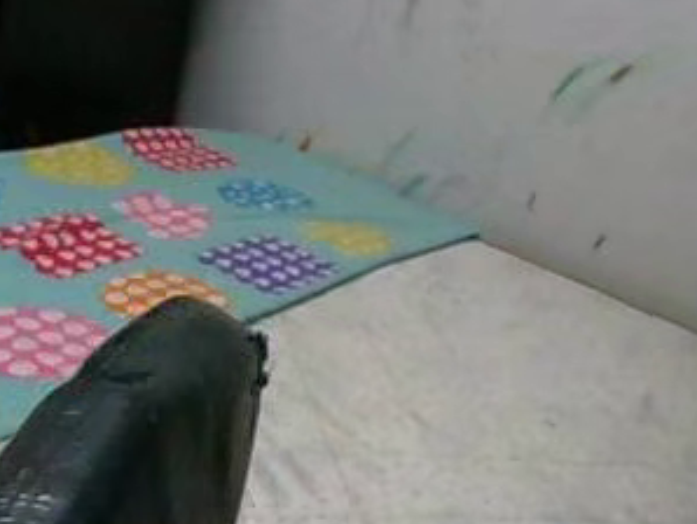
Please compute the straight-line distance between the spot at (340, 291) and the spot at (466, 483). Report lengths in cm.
about 36.8 centimetres

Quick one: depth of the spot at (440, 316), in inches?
about 44.6 inches

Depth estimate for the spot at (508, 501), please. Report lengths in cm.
about 81.2 centimetres

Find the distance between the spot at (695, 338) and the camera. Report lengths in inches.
about 49.2 inches

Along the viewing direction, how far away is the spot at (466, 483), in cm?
about 82.3 centimetres

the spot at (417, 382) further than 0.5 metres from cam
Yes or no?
yes

